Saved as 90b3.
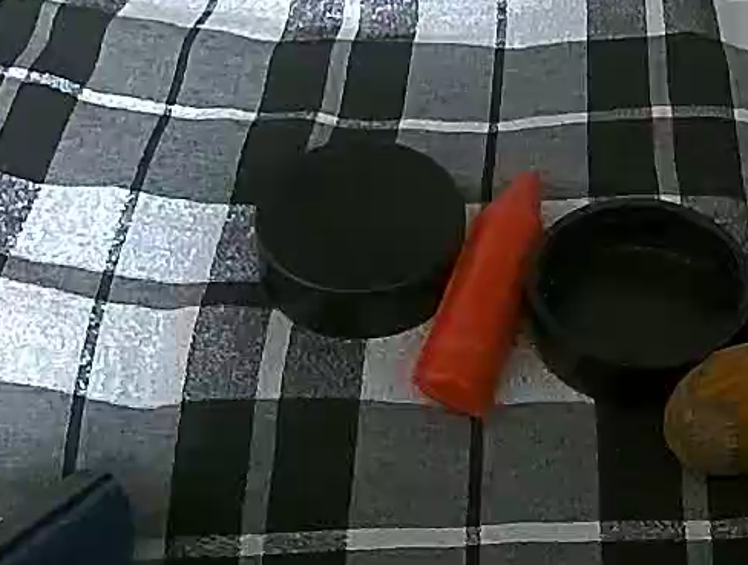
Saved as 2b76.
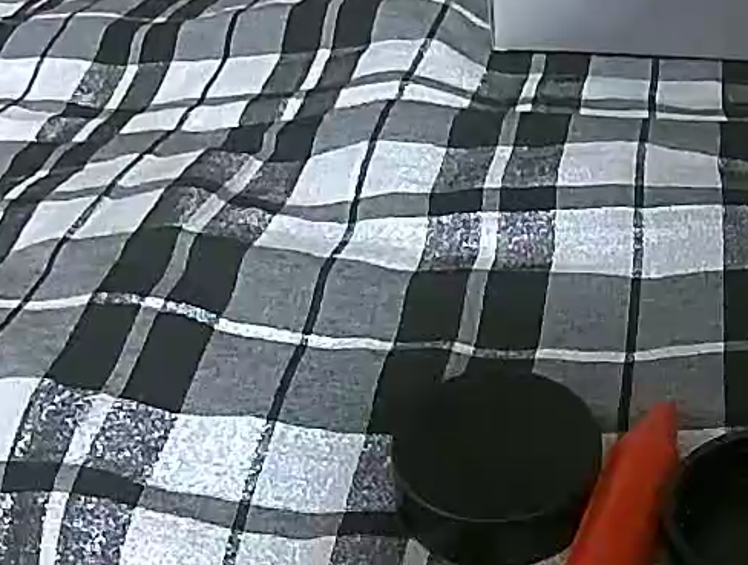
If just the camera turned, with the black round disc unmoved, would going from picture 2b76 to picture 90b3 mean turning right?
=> Yes
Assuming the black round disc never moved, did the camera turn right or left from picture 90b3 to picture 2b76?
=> Left
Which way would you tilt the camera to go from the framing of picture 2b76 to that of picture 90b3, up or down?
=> Down
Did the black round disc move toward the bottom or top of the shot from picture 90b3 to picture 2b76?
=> Bottom
